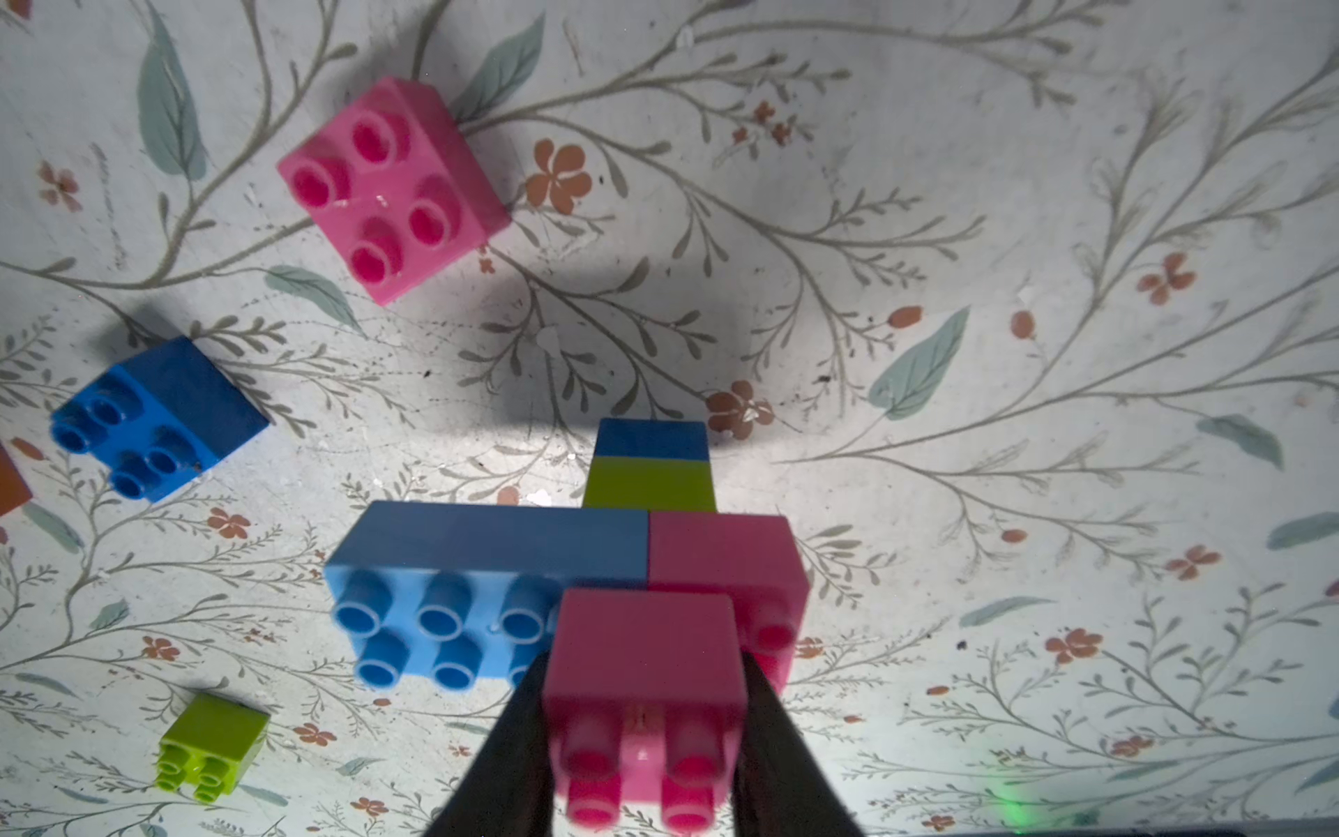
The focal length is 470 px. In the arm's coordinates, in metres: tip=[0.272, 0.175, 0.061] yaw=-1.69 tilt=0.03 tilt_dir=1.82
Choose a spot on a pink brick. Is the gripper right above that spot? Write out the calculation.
Pink brick: pixel (646, 653)
Spot straight below the gripper: (653, 677)
Error right in the picture ≈ -0.001 m
Error up in the picture ≈ 0.019 m
Picture right, in the arm's axes = (cos(yaw), sin(yaw)) = (cos(-1.69), sin(-1.69)) = (-0.119, -0.993)
Picture up, in the arm's axes = (-sin(yaw), cos(yaw)) = (0.993, -0.119)
Move = error right × picture right + error up × picture up = -0.001 × (-0.119, -0.993) + 0.019 × (0.993, -0.119) = (0.019, -0.001) m
Target = tip + move = (0.272, 0.175) + (0.019, -0.001) = (0.291, 0.174) m
Distance to move = √(0.019² + (-0.001)²) = 0.019 m
Lined up (within 0.02 m)? 0.019 < 0.02, so yes
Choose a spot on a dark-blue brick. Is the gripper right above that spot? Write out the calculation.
Dark-blue brick: pixel (155, 420)
Spot straight below the gripper: (653, 677)
Error right in the picture ≈ -0.133 m
Error up in the picture ≈ 0.029 m
Picture right, in the arm's axes = (cos(yaw), sin(yaw)) = (cos(-1.69), sin(-1.69)) = (-0.119, -0.993)
Picture up, in the arm's axes = (-sin(yaw), cos(yaw)) = (0.993, -0.119)
Move = error right × picture right + error up × picture up = -0.133 × (-0.119, -0.993) + 0.029 × (0.993, -0.119) = (0.045, 0.129) m
Target = tip + move = (0.272, 0.175) + (0.045, 0.129) = (0.317, 0.304) m
Distance to move = √(0.045² + 0.129²) = 0.137 m
Lined up (within 0.02 m)? 0.137 ≥ 0.02, so no
